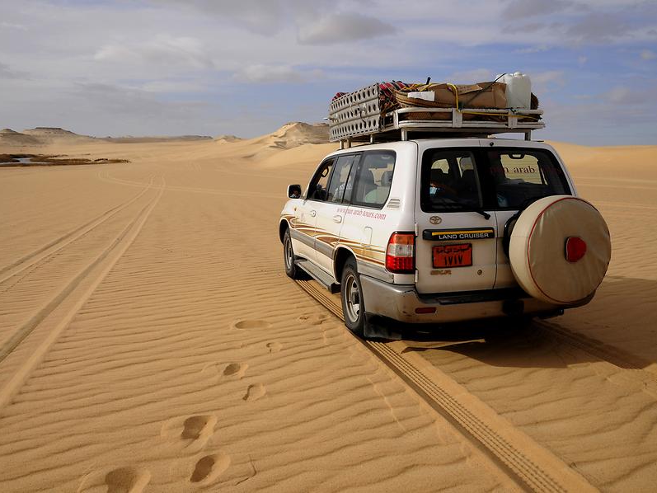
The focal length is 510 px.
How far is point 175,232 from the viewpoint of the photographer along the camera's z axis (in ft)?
39.5

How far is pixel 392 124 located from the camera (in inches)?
192

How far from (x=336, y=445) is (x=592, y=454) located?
1517 millimetres

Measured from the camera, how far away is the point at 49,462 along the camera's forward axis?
3.06 metres

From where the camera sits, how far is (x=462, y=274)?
4114mm

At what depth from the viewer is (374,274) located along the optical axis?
14.3ft

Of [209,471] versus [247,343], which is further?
[247,343]

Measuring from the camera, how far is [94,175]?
3933cm

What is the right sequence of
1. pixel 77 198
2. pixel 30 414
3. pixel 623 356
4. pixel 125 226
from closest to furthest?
1. pixel 30 414
2. pixel 623 356
3. pixel 125 226
4. pixel 77 198

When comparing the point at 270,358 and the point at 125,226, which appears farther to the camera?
the point at 125,226

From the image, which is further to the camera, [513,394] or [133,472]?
[513,394]

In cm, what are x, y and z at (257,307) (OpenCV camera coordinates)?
(-85, 73, 613)

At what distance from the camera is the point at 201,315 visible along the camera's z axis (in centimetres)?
580

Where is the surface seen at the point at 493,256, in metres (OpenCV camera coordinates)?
(1.34, 0.08, 4.16)

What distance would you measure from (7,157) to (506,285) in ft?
271

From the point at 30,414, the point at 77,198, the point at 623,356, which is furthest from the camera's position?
the point at 77,198

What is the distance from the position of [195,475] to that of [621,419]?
2757 mm

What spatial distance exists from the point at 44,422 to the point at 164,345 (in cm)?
146

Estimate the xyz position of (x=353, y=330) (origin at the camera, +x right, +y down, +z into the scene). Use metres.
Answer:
(0.24, 0.82, 5.00)

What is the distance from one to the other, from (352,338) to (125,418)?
221cm

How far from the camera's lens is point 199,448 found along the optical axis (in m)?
3.15

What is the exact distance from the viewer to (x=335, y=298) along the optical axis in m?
6.44

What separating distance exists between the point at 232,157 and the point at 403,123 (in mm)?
61688
